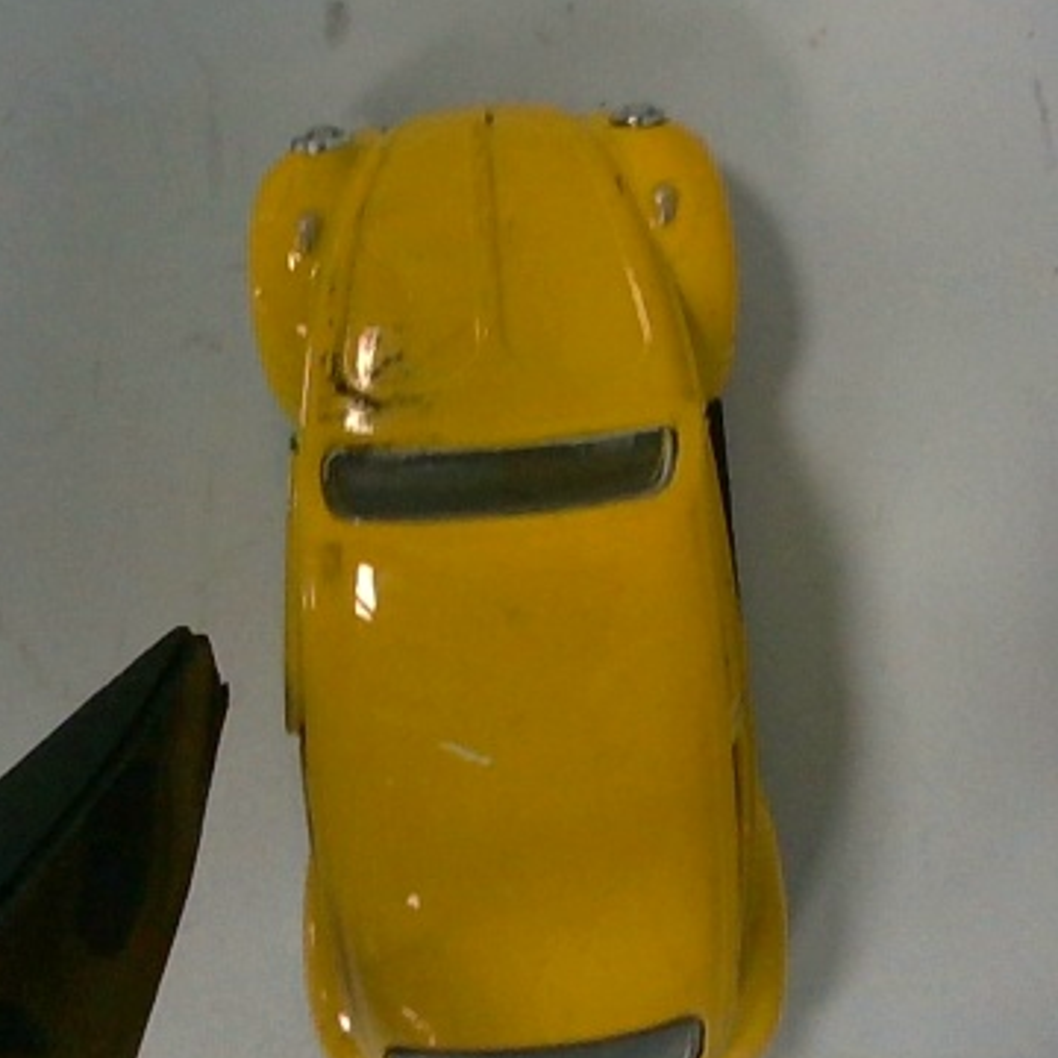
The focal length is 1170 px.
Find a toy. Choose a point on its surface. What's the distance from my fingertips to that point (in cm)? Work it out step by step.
Where the fingertips would meet: pixel (636, 638), depth ≈ 10.0 cm
Toy: pixel (495, 286), depth ≈ 10.1 cm
Forward = object depth - fingertip depth = 10.1 - 10.0 = 0.1 cm
Right of the fingertips ≈ -1.2 cm
Down from the fingertips ≈ -3.0 cm
Total distance = √(forward² + right² + down²) = √(0.1² + (-1.2)² + (-3.0)²) = 3.2 cm
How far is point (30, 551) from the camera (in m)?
0.122
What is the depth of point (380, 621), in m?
0.095
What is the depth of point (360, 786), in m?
0.096
